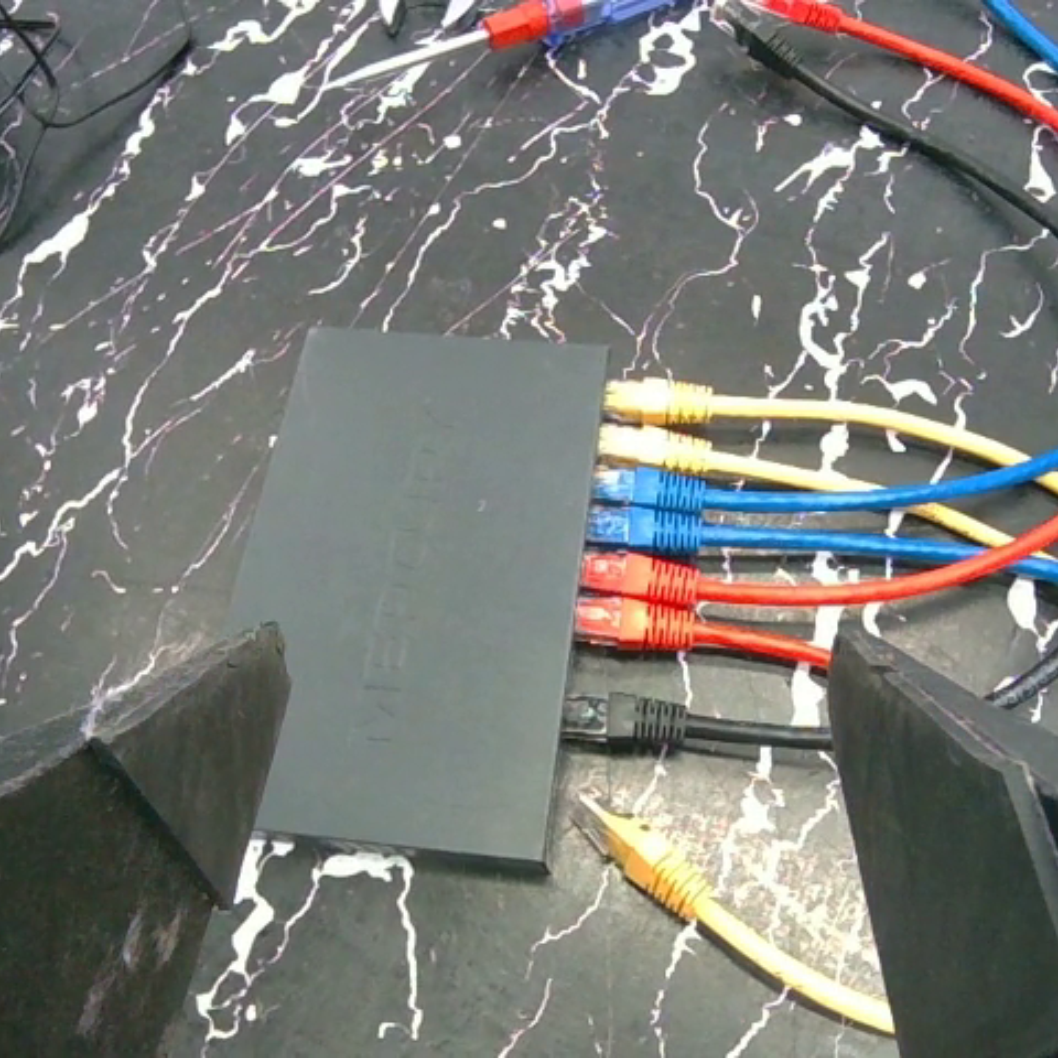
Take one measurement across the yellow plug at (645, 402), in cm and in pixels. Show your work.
Physical size: about 3.4 cm
Opposite edges: (605, 402), (710, 402)
Apparent size = 710 - 605 = 105 px
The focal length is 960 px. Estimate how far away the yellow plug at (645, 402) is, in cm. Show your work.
Depth = focal length * physical size / apparent size = 960 * 3.4 / 105 = 31.1 cm
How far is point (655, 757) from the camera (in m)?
0.274
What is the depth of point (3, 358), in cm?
34.2
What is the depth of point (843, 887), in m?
0.257
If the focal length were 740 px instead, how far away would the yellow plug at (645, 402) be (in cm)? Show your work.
Depth = focal length * physical size / apparent size = 740 * 3.4 / 105 = 24.0 cm
